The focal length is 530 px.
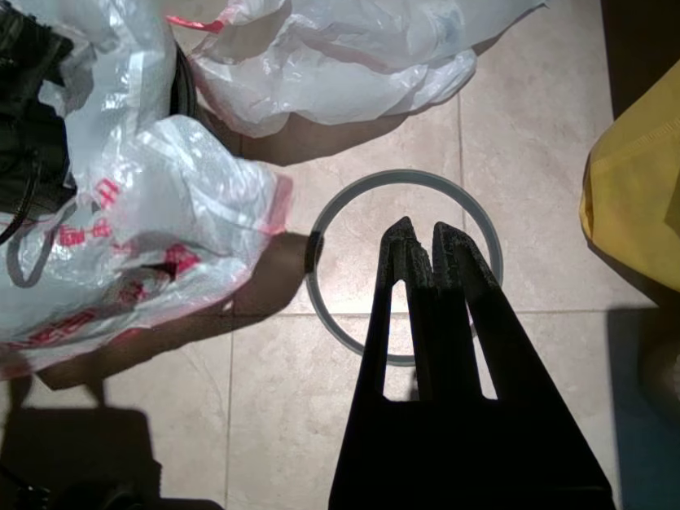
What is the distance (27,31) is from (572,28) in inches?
24.47

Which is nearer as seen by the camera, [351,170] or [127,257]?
[127,257]

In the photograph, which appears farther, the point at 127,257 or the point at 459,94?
the point at 459,94

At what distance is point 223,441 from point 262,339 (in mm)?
128

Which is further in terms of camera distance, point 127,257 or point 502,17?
point 502,17

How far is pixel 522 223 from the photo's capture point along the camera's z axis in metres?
0.624

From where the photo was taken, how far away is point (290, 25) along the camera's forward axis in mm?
539

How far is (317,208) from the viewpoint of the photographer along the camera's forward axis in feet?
2.152

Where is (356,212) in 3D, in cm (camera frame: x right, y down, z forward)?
(2.2, -5.2, 63.7)

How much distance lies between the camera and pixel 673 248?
1.616 feet

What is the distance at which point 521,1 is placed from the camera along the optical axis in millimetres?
655

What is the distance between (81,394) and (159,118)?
0.429m

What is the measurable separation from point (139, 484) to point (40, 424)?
14.5 centimetres

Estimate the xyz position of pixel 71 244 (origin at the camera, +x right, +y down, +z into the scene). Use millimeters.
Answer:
(-180, -8, 371)

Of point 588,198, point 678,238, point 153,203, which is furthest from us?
point 588,198

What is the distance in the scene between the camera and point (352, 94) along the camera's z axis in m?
0.599

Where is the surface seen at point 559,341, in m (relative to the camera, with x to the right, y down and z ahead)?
(0.261, 0.102, 0.597)

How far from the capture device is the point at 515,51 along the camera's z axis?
0.665 meters

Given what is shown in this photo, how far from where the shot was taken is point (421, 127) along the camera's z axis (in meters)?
0.656

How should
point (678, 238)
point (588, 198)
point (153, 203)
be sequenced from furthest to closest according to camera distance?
point (588, 198), point (678, 238), point (153, 203)

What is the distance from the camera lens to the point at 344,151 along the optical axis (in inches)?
26.09

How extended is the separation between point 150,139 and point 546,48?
52.8cm

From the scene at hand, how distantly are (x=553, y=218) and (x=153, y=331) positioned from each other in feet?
1.683
